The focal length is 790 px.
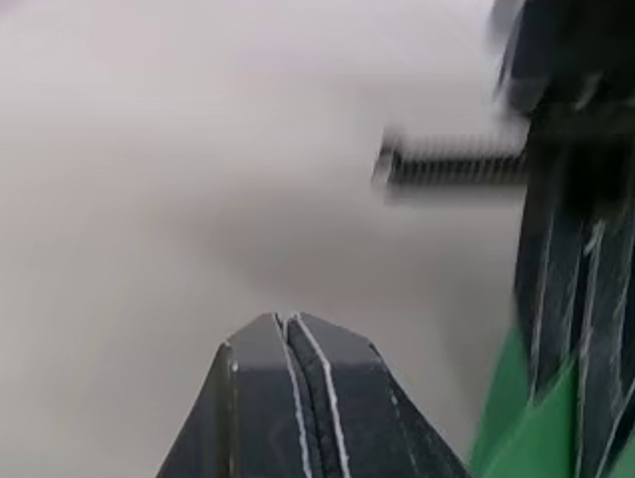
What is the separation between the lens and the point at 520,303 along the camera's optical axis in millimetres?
179

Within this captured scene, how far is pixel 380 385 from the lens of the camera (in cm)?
7.5

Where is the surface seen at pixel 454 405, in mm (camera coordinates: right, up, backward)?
(31, -38, -182)

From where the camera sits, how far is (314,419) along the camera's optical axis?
7.0 centimetres

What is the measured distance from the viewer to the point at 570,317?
17.3cm

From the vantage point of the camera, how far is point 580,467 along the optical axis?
0.532 ft

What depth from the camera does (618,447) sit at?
163 millimetres

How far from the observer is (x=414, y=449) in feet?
0.225

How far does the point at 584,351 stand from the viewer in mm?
169

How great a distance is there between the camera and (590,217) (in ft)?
0.581
